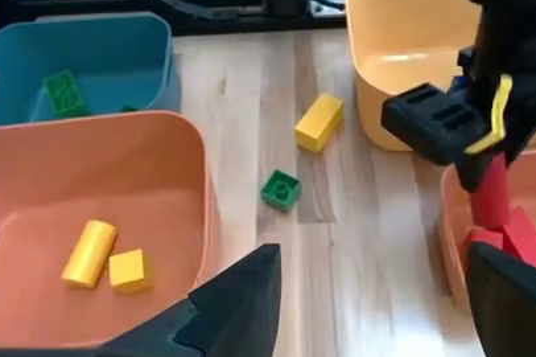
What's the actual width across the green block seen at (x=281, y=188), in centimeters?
~3.8 centimeters.

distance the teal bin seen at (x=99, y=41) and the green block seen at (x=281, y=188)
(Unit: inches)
~11.4 inches.

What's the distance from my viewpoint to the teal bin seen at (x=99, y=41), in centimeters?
~50.4 centimeters.

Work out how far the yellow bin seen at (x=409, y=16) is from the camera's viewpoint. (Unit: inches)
~20.2 inches.

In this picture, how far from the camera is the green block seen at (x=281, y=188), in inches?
~17.7 inches.

